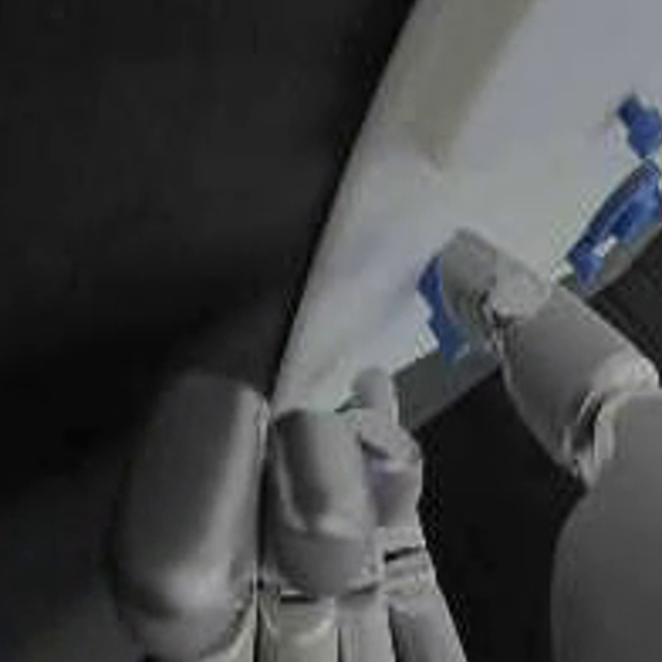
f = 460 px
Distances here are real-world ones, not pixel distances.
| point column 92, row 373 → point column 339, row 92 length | 6 cm |
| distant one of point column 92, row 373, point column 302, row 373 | Point column 302, row 373 |
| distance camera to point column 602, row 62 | 8 cm |
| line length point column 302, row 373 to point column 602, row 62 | 11 cm |
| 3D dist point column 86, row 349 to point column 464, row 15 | 8 cm |
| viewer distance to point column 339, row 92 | 8 cm |
